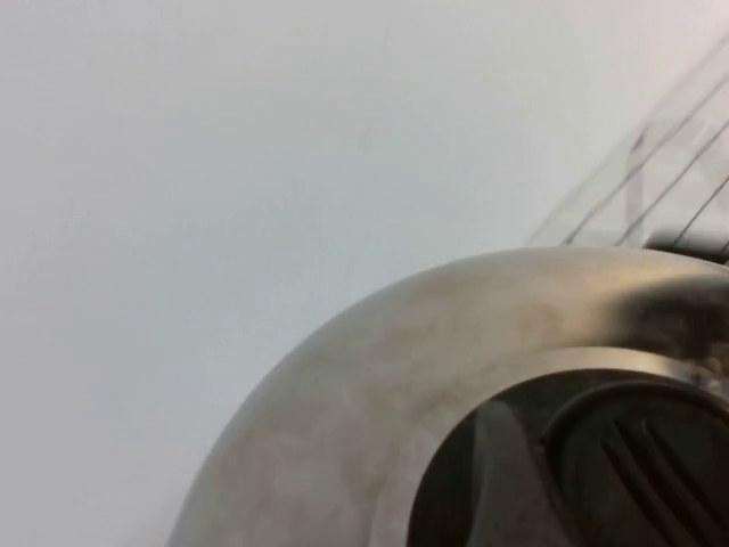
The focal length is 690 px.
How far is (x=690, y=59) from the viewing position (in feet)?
2.436

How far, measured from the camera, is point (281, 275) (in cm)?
48.2

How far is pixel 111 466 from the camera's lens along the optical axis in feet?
1.411

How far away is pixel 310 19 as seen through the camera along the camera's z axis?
453 mm

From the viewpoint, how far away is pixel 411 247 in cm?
56.0

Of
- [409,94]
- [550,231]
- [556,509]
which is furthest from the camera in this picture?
[550,231]

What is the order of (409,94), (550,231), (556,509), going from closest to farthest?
(556,509) → (409,94) → (550,231)

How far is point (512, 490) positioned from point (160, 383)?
0.386m

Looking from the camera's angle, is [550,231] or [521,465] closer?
[521,465]

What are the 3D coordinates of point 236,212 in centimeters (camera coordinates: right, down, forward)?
(-8.0, -4.6, 44.4)

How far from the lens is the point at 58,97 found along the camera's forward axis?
15.02 inches

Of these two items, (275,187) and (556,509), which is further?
(275,187)

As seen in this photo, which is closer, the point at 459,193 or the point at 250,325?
the point at 250,325

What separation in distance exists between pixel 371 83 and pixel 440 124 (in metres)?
0.075

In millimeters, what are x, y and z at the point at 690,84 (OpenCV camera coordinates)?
(360, -217, 757)

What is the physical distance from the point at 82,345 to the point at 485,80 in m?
0.365

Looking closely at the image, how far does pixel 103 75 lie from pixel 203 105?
0.199 ft

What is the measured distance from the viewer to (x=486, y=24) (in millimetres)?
542

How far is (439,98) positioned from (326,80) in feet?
0.343

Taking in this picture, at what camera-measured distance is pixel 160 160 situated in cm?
41.6

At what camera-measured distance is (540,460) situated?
0.091 m

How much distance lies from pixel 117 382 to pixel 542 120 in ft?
1.380

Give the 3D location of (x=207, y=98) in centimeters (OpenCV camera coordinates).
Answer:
(-9.5, -11.5, 43.2)
